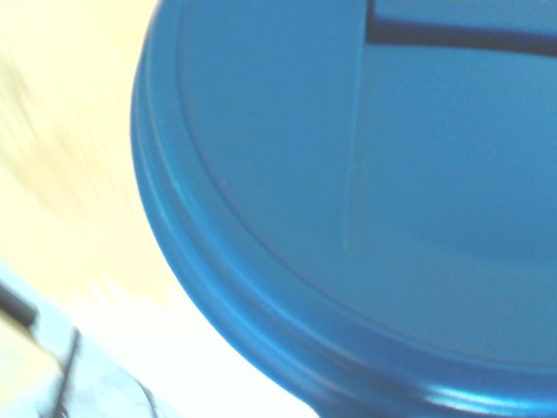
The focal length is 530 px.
the camera and the spot at (98, 79) more than 130 millimetres apart? (Y/N)
Y.
Does the spot at (131, 246) lie beyond 200 millimetres of the camera? (Y/N)
Y.
Give me the depth of the spot at (122, 199). I need it in mm. Just the number.
356
How far from the camera would you say the spot at (154, 256) is? I need it in mm. Just the number.
374
How far is the spot at (110, 272) away from the spot at (122, 199)? I need it in mm. Just the number.
55
